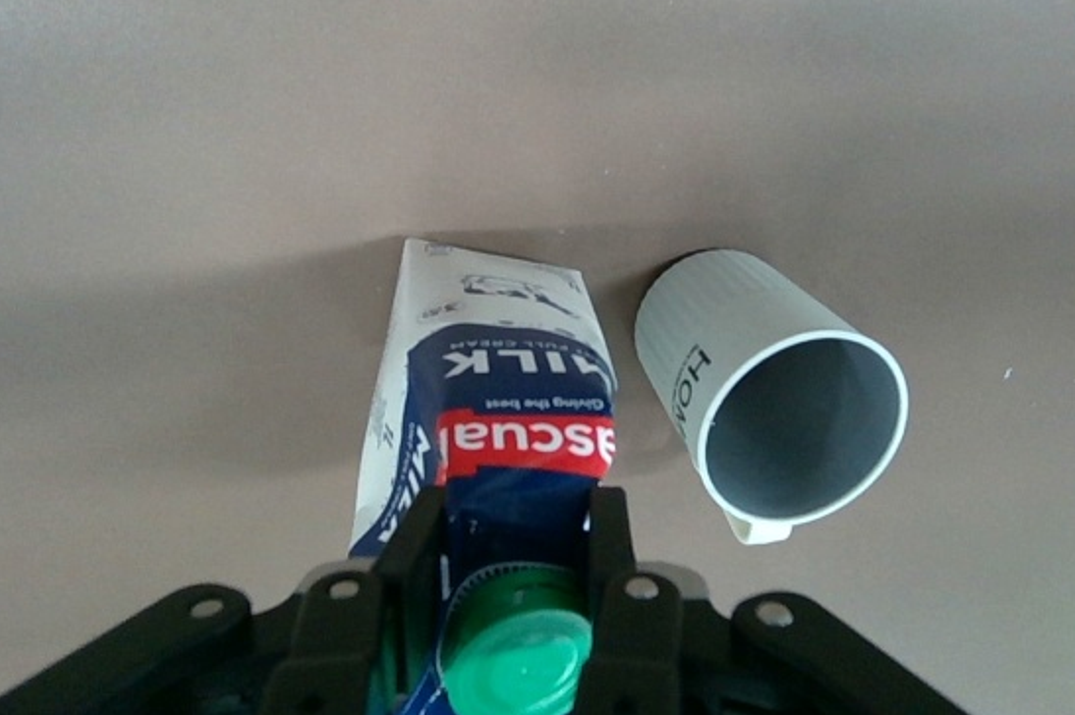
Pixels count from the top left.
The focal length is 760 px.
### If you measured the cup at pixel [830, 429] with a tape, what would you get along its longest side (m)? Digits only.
0.12

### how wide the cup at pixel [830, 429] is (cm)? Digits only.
8

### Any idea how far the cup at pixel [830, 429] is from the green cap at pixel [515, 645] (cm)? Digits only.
22

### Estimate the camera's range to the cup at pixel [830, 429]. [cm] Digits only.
32

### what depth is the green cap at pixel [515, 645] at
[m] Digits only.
0.13

